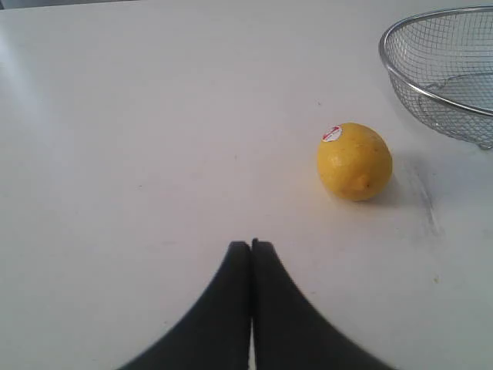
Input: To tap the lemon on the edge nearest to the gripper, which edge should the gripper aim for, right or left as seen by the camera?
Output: left
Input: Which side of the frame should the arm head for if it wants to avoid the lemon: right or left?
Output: left
